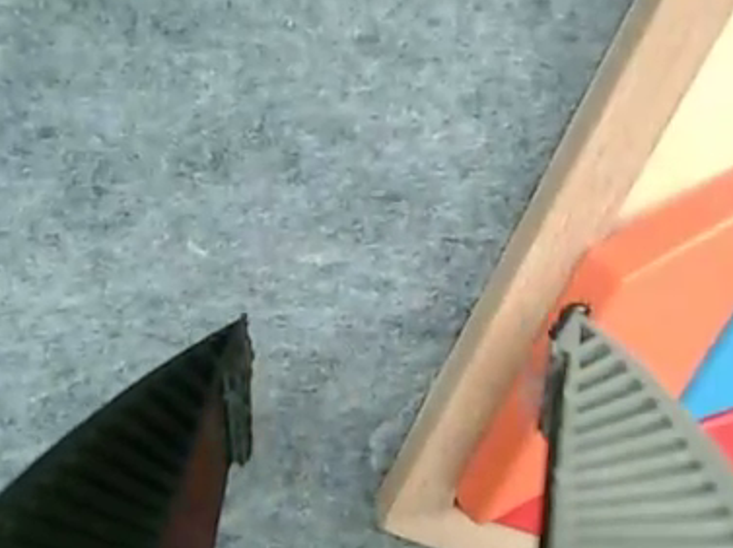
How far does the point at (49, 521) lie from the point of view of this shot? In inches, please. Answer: Approximately 3.5 in.
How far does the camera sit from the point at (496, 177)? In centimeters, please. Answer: It's roughly 14.0 cm from the lens.
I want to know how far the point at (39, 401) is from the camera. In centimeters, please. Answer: That's 15.3 cm.
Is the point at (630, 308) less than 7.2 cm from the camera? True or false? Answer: false
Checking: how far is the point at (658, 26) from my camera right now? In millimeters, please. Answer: It's 122 mm away.
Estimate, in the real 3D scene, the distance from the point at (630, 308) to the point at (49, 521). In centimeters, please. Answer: roughly 8.7 cm
